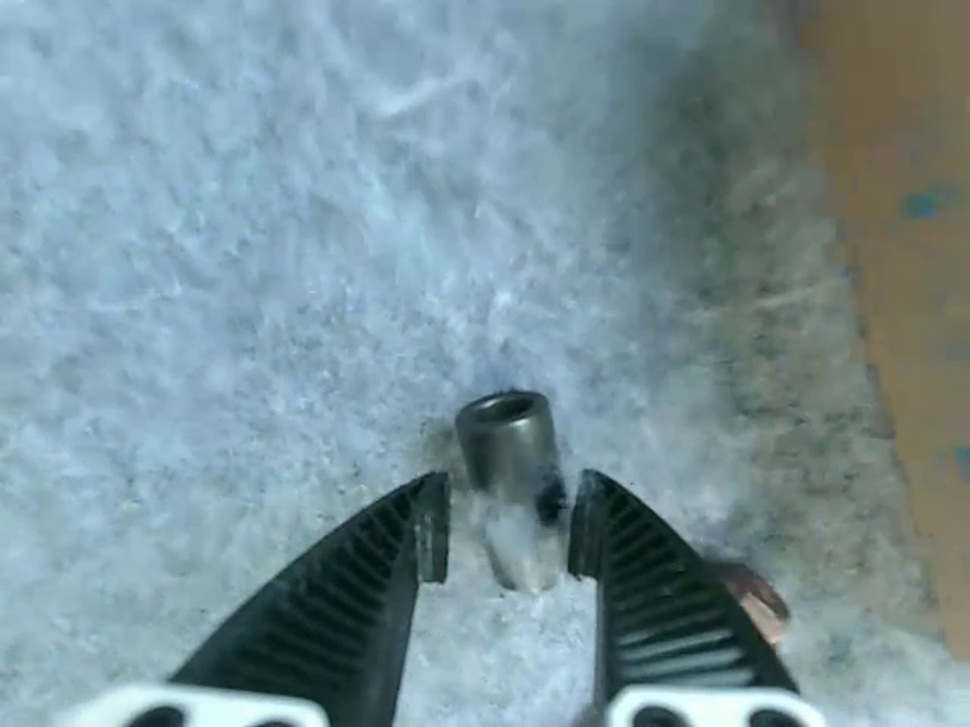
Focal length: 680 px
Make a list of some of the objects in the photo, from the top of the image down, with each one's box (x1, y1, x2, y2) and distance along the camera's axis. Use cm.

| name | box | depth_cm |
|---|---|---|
| brown cardboard box | [799, 0, 970, 657] | 9.4 |
| metal cylinder | [455, 391, 567, 591] | 11.8 |
| copper round object | [711, 562, 791, 647] | 13.3 |

